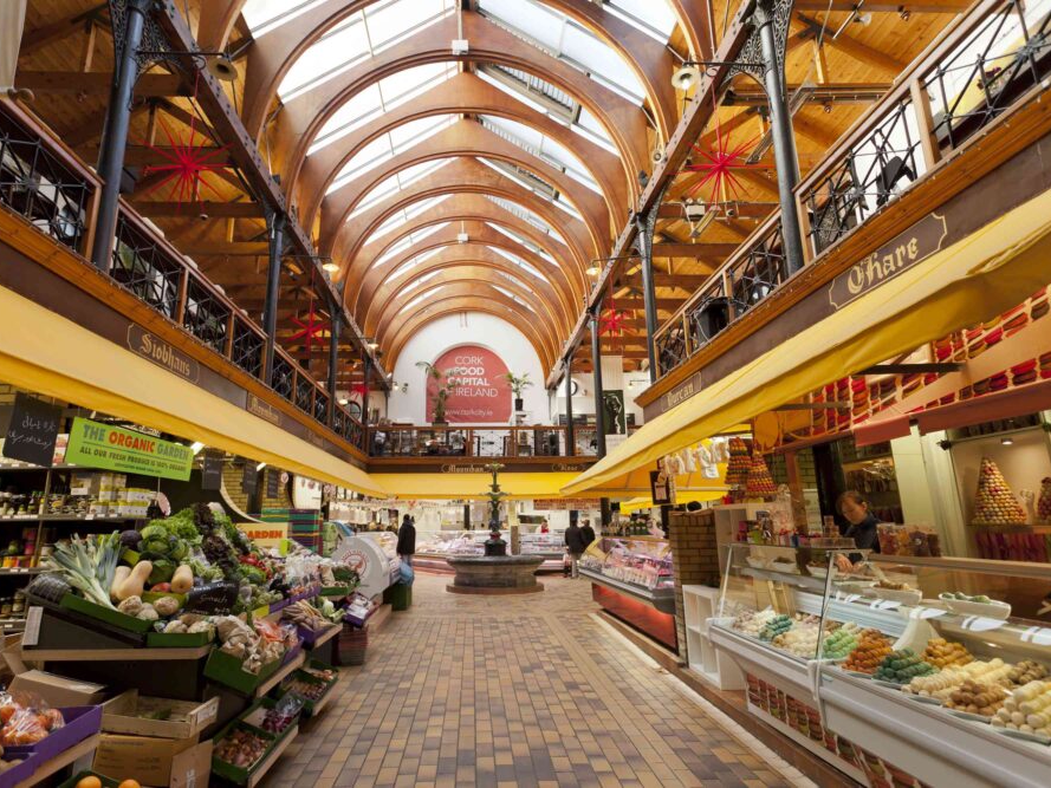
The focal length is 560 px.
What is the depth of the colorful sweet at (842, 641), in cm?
276.9
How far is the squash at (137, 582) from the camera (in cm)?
293.2
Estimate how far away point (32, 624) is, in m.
2.686
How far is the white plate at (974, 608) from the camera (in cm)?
229.5
